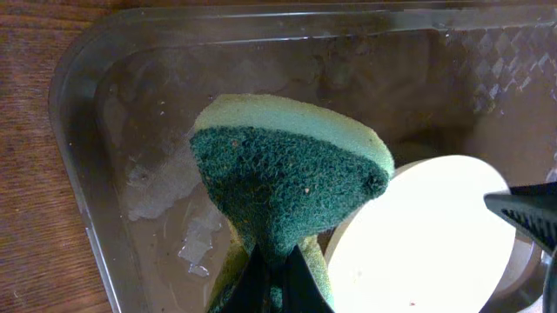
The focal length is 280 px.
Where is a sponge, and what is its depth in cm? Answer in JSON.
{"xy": [294, 163], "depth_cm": 7.5}
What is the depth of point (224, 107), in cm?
7.8
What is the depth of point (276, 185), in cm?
7.6
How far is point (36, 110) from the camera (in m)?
0.133
